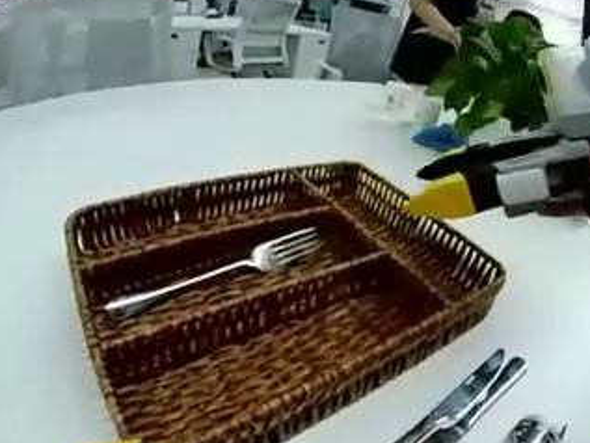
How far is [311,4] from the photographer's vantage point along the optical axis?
4115 mm

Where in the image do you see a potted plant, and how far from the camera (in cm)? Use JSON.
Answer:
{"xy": [490, 75], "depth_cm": 58.2}

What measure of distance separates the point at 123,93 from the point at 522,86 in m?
0.823

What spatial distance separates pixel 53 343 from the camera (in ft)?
0.854

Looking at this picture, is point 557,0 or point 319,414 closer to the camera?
point 319,414

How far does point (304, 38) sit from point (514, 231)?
255.3 cm

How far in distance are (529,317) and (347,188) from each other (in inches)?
10.74

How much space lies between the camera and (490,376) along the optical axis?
0.285 metres

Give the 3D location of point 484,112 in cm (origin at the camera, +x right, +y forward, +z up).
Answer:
(32.2, 61.1, 19.8)

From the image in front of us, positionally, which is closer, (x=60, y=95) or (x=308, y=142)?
(x=308, y=142)

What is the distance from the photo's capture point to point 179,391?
0.793 feet

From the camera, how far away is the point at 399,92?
2.939 ft

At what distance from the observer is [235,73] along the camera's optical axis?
2.507 m

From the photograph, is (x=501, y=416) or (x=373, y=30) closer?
(x=501, y=416)

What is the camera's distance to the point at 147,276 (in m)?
0.312

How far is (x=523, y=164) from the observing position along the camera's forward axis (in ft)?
0.740

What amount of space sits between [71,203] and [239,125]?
36.2cm

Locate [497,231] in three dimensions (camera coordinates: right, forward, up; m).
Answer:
(0.291, 0.514, -0.011)
